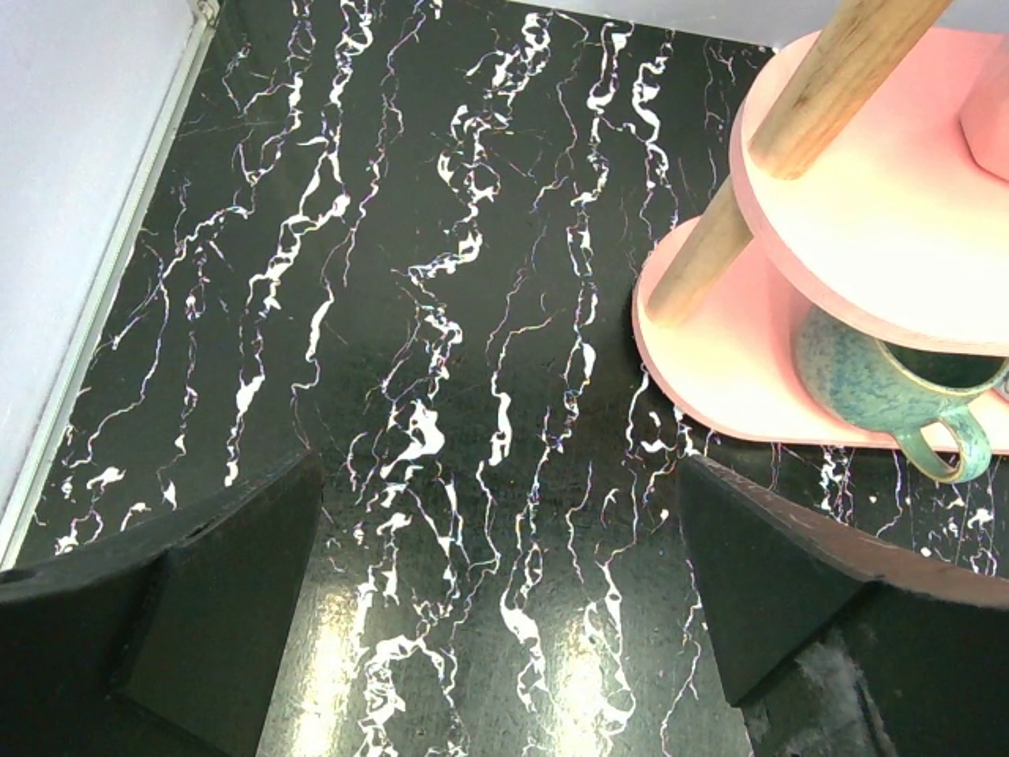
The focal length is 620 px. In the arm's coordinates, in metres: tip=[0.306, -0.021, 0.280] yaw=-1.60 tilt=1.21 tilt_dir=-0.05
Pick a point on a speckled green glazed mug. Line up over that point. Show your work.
Speckled green glazed mug: at (885, 387)
Where the gripper would land: (467, 552)
Error right in the picture ≈ 0.238 m
Error up in the picture ≈ 0.090 m
Picture right, in the arm's axes = (cos(yaw), sin(yaw)) = (cos(-1.60), sin(-1.60)) = (-0.029, -1.000)
Picture up, in the arm's axes = (-sin(yaw), cos(yaw)) = (1.000, -0.029)
Move = error right × picture right + error up × picture up = 0.238 × (-0.029, -1.000) + 0.090 × (1.000, -0.029) = (0.083, -0.241) m
Goal = tip + move = (0.306, -0.021) + (0.083, -0.241) = (0.389, -0.262) m
Length of the move = √(0.083² + (-0.241)²) = 0.255 m
Lined up before the move (within 0.02 m)? 0.255 ≥ 0.02, so no
